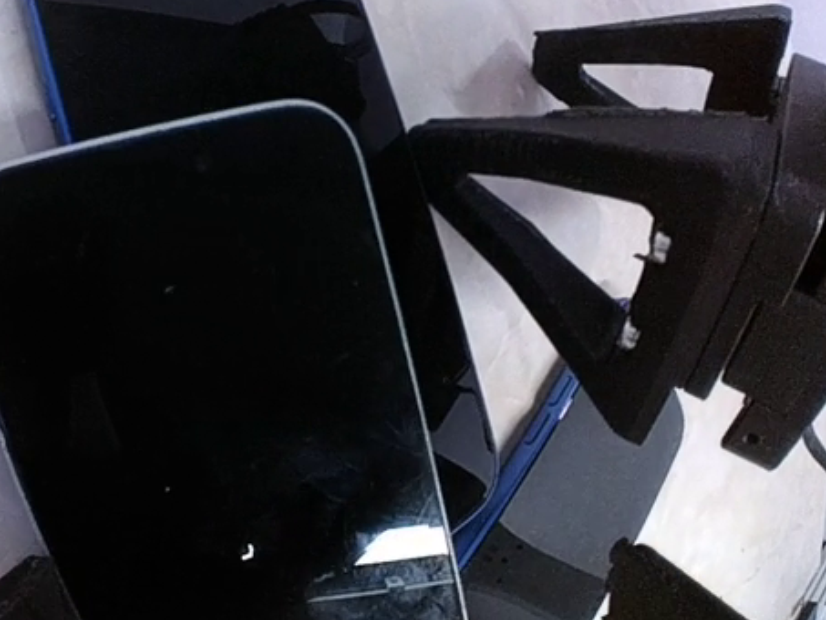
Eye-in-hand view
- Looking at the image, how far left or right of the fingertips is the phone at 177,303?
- 2.3 cm to the left
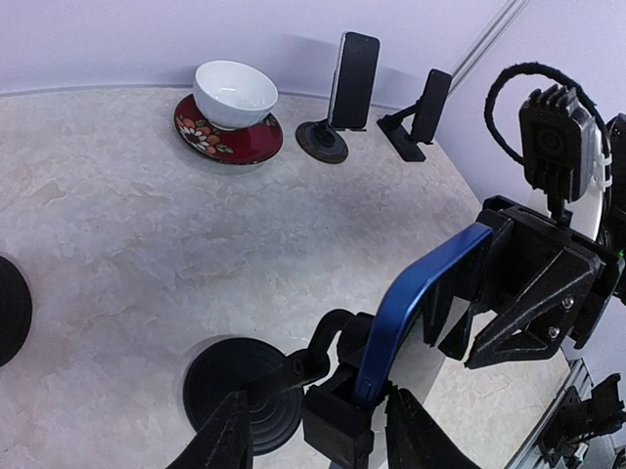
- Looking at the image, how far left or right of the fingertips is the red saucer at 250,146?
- 8.7 cm to the left
